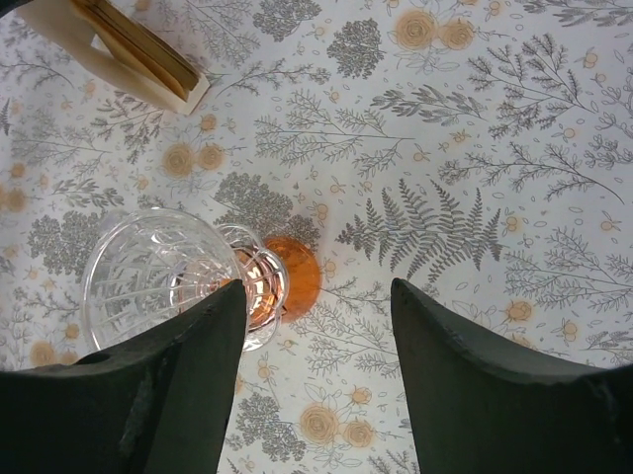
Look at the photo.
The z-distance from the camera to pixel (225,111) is 42.8 centimetres.
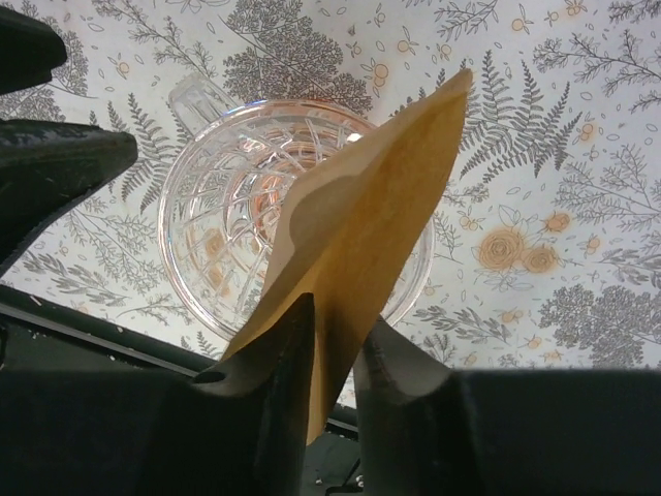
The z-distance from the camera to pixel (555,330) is 42.0 centimetres.
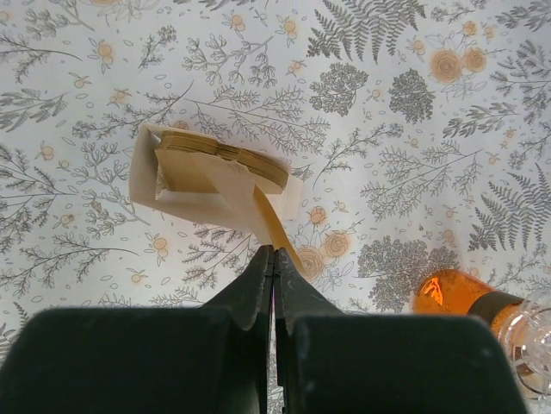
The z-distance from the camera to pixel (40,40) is 32.5 centimetres.
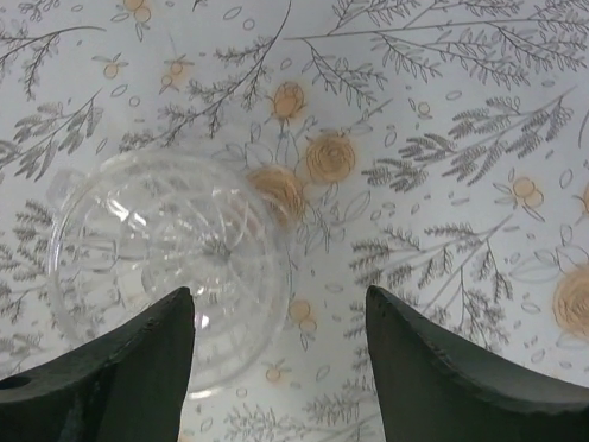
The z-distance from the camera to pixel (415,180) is 25.6 centimetres.
